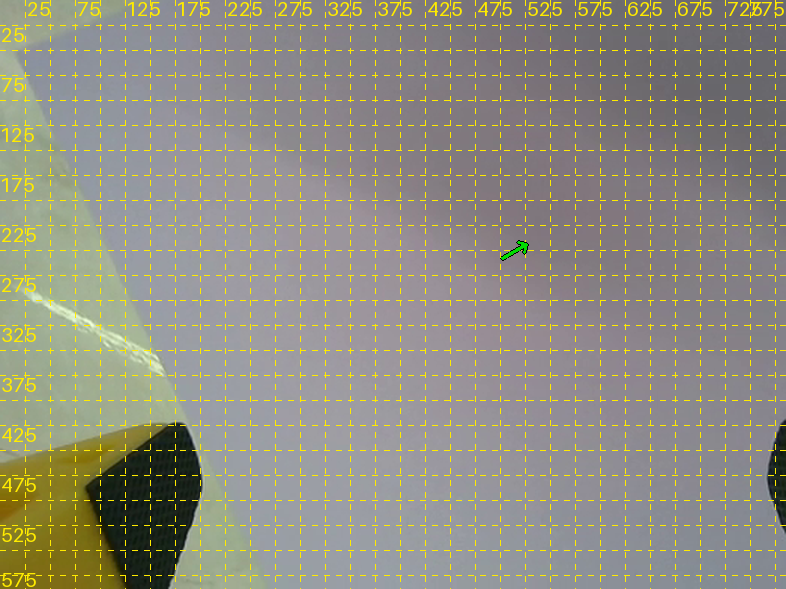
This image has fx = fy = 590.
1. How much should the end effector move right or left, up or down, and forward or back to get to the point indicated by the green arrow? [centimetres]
1.0 cm right, 1.0 cm up and 5.3 cm forward.
